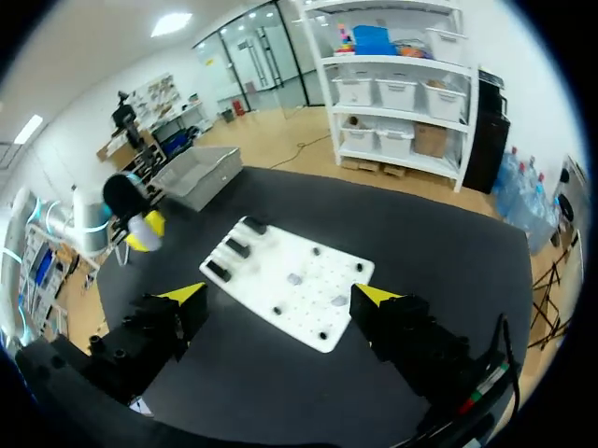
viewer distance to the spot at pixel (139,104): 276.7 cm.
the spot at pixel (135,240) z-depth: 20.7 cm.
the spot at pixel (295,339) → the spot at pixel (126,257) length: 57.9 cm.
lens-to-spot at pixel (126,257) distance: 47.4 cm.
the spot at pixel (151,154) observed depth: 200.6 cm.
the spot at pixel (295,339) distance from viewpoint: 24.8 cm.
